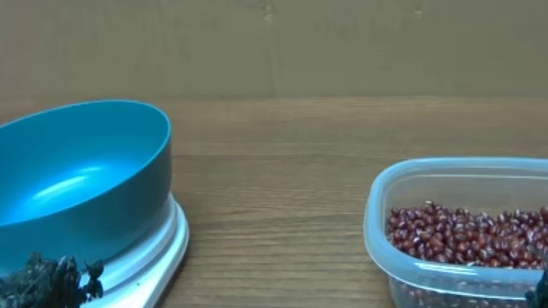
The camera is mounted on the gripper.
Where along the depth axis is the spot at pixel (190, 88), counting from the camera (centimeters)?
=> Close to 68.5 centimeters.
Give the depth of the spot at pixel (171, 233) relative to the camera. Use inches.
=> Approximately 14.3 inches.
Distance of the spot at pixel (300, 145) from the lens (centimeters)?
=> It's about 52.9 centimeters away.
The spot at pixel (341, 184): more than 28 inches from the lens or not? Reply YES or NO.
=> NO
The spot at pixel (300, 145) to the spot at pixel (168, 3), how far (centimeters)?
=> Best guess: 27.7 centimeters.
